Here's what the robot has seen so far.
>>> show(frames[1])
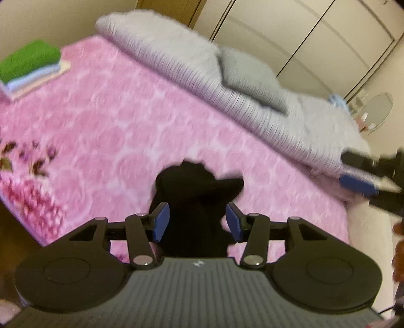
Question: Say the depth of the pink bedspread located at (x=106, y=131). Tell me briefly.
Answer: 57.4 cm or so.

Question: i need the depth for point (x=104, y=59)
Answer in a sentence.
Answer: The depth is 76.1 cm.

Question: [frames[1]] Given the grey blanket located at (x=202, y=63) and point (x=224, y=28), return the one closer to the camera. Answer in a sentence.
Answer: The grey blanket located at (x=202, y=63) is the nearer one.

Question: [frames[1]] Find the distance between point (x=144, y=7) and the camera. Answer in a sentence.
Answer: I'd estimate 172.9 cm.

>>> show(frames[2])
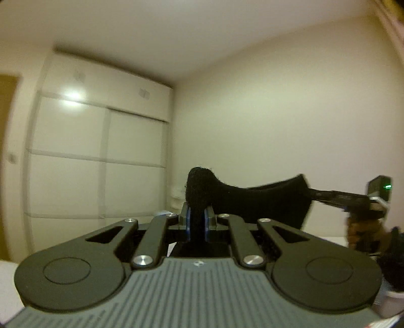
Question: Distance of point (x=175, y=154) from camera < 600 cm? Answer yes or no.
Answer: Yes

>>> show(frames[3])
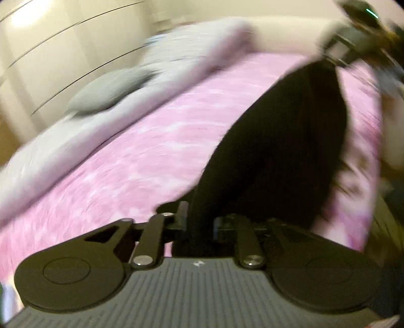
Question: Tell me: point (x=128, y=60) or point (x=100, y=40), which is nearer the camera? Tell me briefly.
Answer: Point (x=100, y=40).

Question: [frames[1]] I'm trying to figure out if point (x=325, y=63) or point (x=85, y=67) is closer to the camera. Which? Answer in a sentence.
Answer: Point (x=85, y=67) is nearer.

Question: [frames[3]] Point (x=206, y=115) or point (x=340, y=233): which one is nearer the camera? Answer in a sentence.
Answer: That would be point (x=340, y=233).

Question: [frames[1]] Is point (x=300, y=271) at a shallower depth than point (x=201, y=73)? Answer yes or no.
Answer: Yes

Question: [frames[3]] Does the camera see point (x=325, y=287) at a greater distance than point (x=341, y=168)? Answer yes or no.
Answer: No

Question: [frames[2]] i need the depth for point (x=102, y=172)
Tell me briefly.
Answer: 188.2 cm, roughly.

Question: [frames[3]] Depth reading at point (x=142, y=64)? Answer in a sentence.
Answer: The camera is 127.9 cm from point (x=142, y=64).

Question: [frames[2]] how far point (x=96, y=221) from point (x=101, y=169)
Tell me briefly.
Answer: Around 58.6 cm, point to point.

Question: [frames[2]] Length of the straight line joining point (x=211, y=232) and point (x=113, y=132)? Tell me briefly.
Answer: Somewhere around 216.4 cm.

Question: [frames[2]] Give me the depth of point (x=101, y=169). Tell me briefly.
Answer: Around 187.3 cm.

